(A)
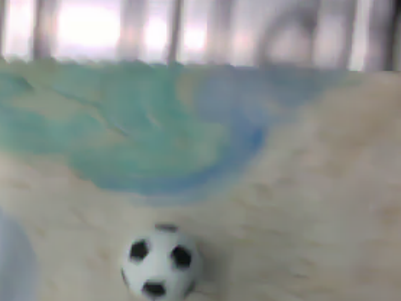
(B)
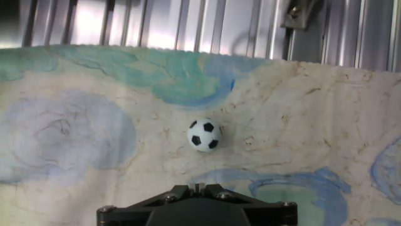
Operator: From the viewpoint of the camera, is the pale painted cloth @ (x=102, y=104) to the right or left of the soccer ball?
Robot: left
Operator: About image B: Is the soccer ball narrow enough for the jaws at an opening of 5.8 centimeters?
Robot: Yes
